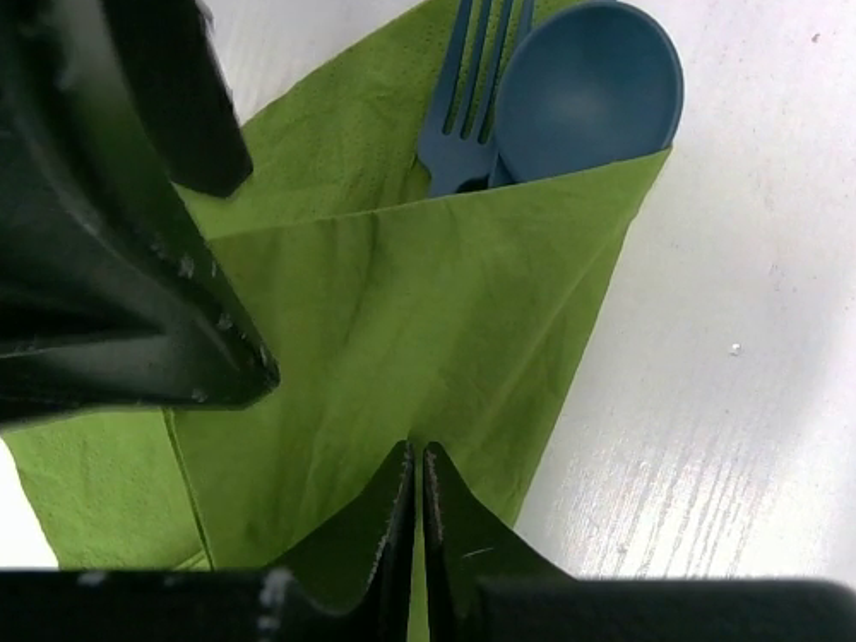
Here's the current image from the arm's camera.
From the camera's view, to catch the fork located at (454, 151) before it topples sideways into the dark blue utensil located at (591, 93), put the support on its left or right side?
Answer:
Right
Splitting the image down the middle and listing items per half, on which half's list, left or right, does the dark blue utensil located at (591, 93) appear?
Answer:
Right
